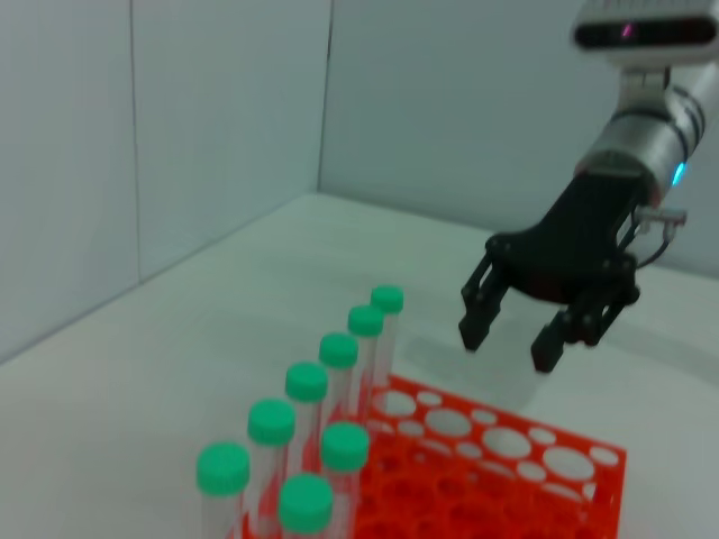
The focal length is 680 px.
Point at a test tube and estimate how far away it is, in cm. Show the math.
Position in the image: (223, 463)
Opposite edges: (199, 490), (244, 490)
Size in pixels = 244 - 199 = 45 px
Actual size ≈ 1.7 cm
Distance = focal length · actual size / size in pixels = 680 · 1.7 / 45 = 25.7 cm
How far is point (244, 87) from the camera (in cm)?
72.6
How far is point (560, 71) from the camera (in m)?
0.804
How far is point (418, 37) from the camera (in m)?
0.847
